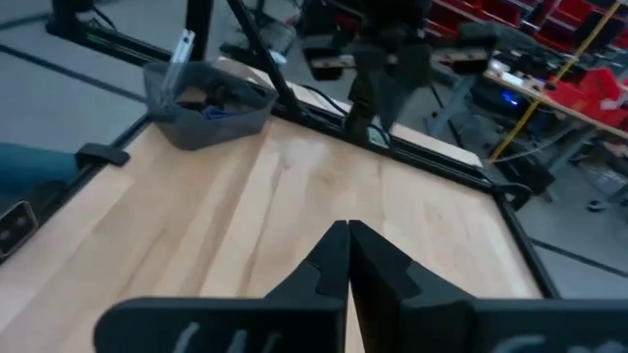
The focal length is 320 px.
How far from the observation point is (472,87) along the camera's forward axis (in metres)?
2.905

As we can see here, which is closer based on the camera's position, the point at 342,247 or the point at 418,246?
the point at 342,247

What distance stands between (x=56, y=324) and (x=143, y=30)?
9.168ft

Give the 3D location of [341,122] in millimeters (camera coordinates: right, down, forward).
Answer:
(60, -126, 703)

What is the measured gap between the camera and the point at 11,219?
0.962 feet

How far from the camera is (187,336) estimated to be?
0.037m

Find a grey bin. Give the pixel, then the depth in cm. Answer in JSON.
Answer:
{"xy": [212, 98], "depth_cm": 55.9}

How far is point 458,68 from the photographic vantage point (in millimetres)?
310

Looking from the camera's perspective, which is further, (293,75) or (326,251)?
(293,75)

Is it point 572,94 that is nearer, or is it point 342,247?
point 342,247

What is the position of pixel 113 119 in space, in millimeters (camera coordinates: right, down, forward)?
(-1088, -323, 1702)

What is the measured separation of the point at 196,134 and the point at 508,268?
22.57 inches

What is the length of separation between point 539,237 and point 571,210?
0.819m

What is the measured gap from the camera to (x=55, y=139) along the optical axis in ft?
4.820

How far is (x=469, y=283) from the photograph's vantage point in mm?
494

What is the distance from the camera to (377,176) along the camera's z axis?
2.068ft

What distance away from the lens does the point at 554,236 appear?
7.558ft

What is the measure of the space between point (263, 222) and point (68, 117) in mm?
1696
